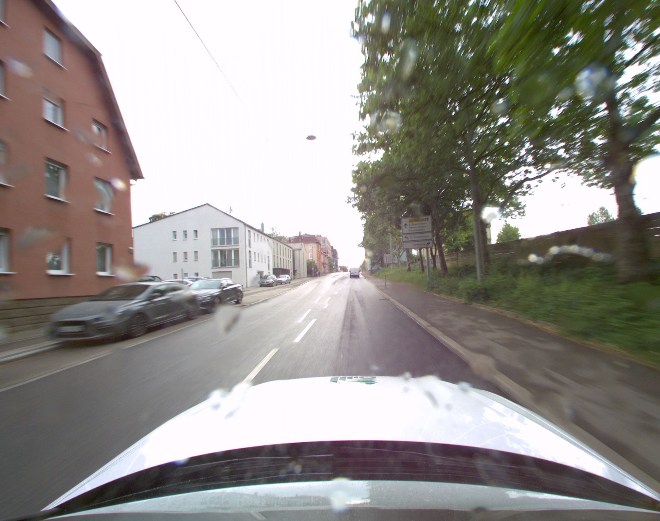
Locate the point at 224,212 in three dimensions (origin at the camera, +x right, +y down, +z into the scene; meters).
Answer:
(-13.29, -5.99, 37.28)

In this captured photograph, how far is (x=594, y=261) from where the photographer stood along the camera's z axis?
33.1 feet

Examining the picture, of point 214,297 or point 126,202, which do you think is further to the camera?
point 126,202

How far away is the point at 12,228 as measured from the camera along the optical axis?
34.4ft

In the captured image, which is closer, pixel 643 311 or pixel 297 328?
pixel 643 311

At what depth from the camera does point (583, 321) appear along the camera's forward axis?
4837 millimetres

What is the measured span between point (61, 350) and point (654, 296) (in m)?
12.2

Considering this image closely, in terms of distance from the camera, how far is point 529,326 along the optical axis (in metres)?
6.12

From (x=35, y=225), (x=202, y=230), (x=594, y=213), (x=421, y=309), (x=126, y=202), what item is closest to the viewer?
(x=421, y=309)

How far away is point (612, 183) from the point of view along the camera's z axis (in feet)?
21.8

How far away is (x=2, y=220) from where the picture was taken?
10.2m

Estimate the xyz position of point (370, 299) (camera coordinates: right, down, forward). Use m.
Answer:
(2.21, 2.09, 14.97)

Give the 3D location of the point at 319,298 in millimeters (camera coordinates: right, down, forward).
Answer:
(-532, 2206, 16455)

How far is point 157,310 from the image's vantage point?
858cm

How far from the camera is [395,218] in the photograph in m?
22.4

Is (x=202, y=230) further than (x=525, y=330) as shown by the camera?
Yes

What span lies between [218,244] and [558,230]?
3518cm

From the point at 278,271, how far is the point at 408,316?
46480mm

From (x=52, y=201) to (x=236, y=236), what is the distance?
25555 millimetres

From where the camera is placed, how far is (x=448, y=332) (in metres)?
6.17

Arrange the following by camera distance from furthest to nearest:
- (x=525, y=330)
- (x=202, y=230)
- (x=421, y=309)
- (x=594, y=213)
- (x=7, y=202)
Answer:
(x=594, y=213) → (x=202, y=230) → (x=7, y=202) → (x=421, y=309) → (x=525, y=330)

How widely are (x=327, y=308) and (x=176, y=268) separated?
32.2 m

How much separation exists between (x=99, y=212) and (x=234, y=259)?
2328 cm
